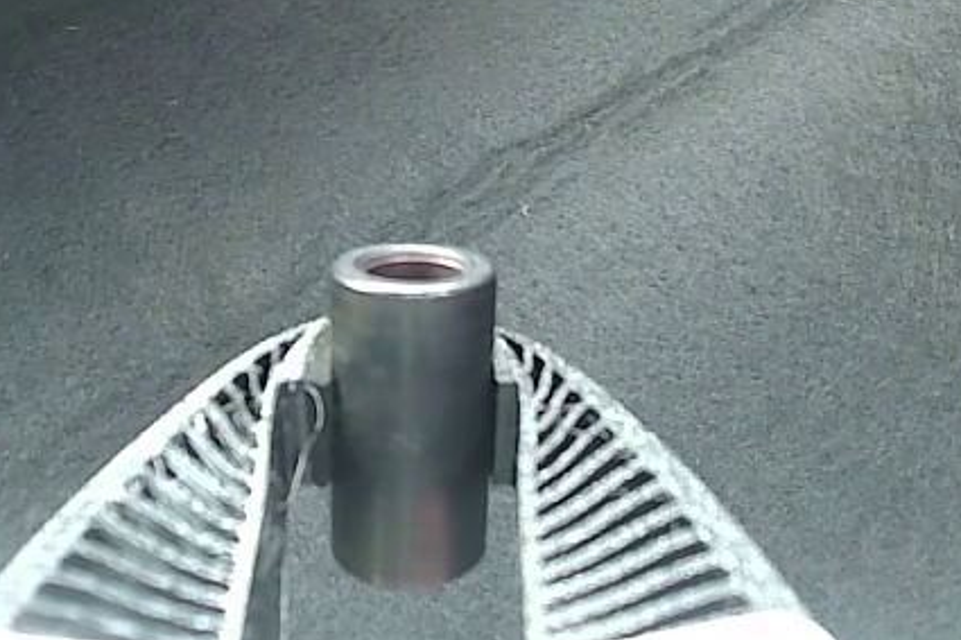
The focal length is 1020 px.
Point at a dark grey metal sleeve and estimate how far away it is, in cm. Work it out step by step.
Pixel: (410, 435)
Opposite edges: (411, 245), (411, 586)
Size in pixels = 586 - 245 = 341 px
True size ≈ 3.9 cm
Distance = focal length · true size / size in pixels = 1020 · 3.9 / 341 = 11.7 cm
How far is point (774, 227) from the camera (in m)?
0.239
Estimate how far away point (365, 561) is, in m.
0.120
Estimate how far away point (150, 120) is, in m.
0.286
